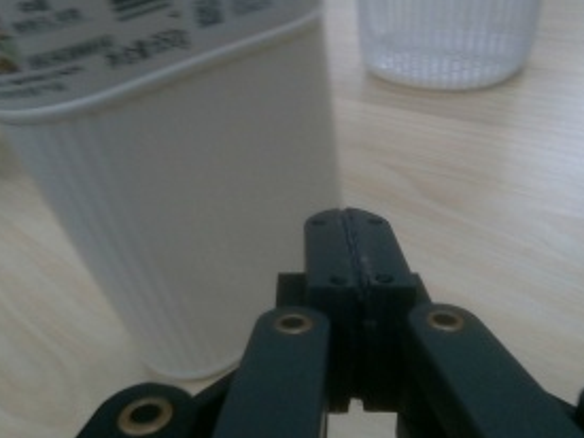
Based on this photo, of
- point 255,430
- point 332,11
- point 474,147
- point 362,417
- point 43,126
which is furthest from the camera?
point 332,11

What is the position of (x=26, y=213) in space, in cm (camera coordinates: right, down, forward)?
(-17.5, -0.4, 30.5)

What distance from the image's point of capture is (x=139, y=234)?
0.137m

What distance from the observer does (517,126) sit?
277mm

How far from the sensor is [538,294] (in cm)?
18.5

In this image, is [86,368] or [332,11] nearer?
[86,368]

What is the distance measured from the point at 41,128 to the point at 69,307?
0.142m

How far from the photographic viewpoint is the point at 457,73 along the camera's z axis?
1.019 feet

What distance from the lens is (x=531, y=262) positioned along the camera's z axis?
0.644ft

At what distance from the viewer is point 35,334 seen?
217 millimetres

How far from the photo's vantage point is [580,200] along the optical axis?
21.8 cm

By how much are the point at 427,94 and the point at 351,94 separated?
2.26 inches

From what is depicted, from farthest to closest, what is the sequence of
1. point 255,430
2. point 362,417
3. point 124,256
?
1. point 362,417
2. point 124,256
3. point 255,430

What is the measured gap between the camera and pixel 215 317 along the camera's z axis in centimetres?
16.6

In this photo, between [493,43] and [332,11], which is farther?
[332,11]

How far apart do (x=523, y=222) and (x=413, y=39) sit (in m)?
0.159

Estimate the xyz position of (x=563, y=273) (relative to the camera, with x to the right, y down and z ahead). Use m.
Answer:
(0.114, 0.023, 0.190)

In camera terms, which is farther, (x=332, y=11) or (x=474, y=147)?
(x=332, y=11)

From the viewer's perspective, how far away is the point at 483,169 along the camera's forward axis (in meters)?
0.252

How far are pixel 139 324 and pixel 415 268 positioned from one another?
118mm

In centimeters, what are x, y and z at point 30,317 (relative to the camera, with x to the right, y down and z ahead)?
(-12.8, 4.9, 22.7)

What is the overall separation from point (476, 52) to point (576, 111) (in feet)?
0.240

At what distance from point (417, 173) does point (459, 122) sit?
0.062 m
